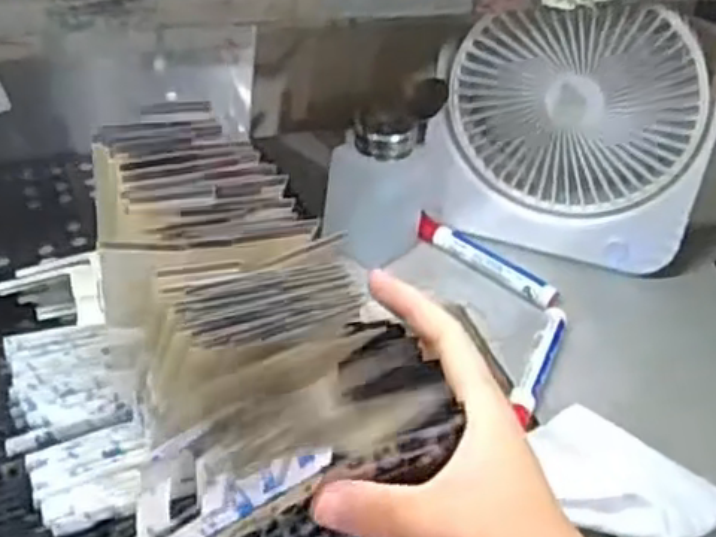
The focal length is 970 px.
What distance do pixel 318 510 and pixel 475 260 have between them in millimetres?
355

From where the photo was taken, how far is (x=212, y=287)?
283 millimetres

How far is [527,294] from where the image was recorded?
0.670m

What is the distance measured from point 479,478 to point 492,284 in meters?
0.295

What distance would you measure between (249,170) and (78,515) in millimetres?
132

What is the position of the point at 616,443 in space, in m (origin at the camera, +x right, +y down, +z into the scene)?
(0.150, 0.102, 0.566)

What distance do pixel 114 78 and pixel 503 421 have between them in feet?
1.228

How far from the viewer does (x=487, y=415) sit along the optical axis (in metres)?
0.413

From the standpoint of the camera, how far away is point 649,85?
63.1 centimetres

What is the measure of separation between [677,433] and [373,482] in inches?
11.37

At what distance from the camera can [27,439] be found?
1.169 feet

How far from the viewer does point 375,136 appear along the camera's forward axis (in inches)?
25.39

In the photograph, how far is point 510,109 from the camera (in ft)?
2.218

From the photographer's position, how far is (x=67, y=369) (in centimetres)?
37.8

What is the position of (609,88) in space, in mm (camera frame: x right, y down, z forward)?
(166, -119, 639)

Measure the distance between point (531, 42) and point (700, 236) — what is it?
0.234 meters

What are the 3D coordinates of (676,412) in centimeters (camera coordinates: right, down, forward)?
(19.9, 9.0, 61.0)

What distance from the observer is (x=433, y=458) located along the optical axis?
0.403 metres
